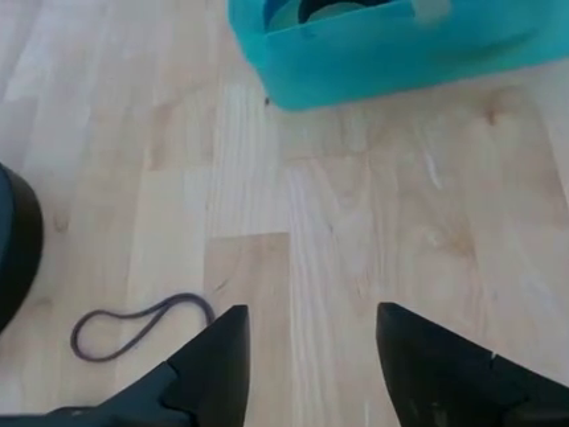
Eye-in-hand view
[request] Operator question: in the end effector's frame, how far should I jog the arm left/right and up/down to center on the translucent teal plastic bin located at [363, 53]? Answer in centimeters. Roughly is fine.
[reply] Aligning the claw with the translucent teal plastic bin located at [363, 53] in the gripper's frame takes 4 centimeters right and 7 centimeters up.
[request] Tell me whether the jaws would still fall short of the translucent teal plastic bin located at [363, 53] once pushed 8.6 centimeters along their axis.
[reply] yes
